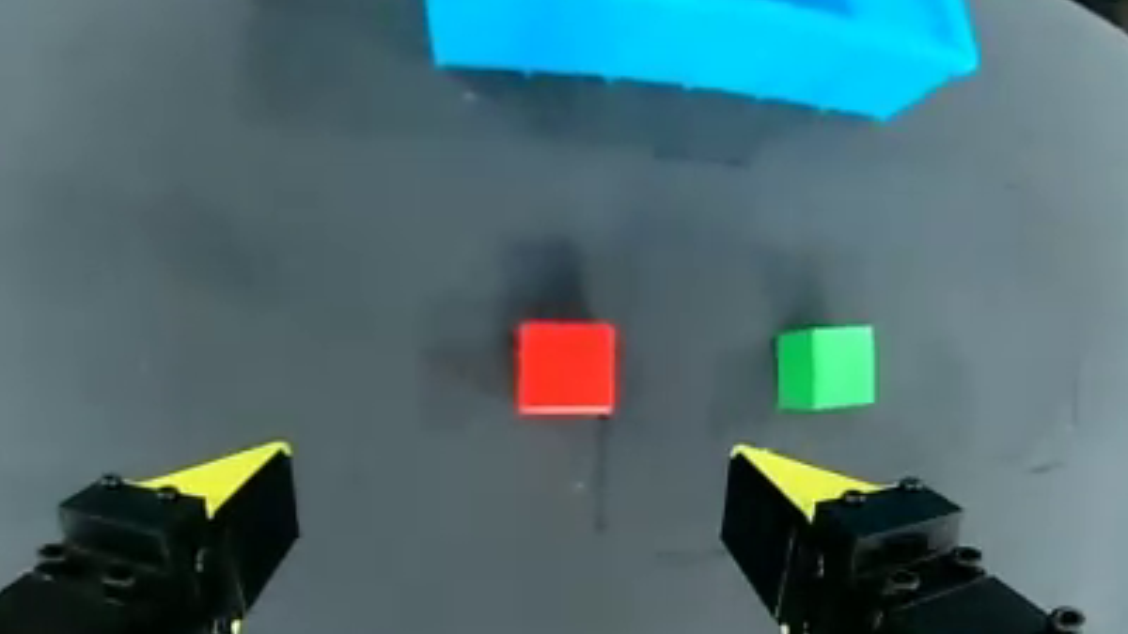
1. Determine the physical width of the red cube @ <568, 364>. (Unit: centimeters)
It measures about 3 centimeters.
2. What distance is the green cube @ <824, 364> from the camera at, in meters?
The depth is 0.19 meters.
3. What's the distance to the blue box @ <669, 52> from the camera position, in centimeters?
It's about 22 centimeters away.
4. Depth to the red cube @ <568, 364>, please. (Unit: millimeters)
188 millimeters from the camera.
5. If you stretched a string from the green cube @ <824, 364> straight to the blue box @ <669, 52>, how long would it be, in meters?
approx 0.13 meters
